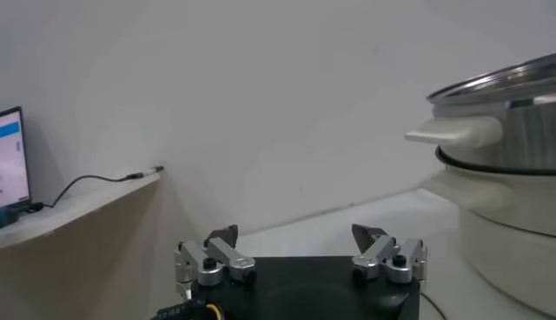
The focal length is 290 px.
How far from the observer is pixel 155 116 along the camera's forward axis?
0.672 m

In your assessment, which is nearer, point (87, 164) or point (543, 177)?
point (543, 177)

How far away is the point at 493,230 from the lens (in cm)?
28.3

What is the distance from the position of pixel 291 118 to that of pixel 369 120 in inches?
6.86

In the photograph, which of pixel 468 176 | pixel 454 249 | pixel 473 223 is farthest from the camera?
pixel 454 249

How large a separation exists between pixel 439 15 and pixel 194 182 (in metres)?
0.651

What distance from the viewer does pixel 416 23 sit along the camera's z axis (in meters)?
0.588

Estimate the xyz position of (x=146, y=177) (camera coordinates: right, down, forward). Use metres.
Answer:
(-0.297, 0.033, 0.628)

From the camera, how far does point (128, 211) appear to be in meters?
0.722

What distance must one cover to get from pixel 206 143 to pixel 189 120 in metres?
0.066

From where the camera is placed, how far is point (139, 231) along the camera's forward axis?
0.731 meters

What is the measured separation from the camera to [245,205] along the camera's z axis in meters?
0.696

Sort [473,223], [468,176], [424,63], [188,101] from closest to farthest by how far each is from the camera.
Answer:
[468,176] < [473,223] < [424,63] < [188,101]

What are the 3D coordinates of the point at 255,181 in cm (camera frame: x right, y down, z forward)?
(-5.9, 4.4, 68.2)

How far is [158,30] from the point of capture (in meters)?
0.635

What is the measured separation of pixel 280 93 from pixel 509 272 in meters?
0.500

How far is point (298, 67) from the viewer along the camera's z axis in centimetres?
62.5

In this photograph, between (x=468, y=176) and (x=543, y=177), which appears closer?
(x=543, y=177)

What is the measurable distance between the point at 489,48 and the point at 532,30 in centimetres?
8.2

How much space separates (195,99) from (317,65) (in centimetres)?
28.6

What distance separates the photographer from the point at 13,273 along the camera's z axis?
78.7cm

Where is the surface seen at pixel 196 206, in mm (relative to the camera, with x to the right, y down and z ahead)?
(-208, 108, 707)
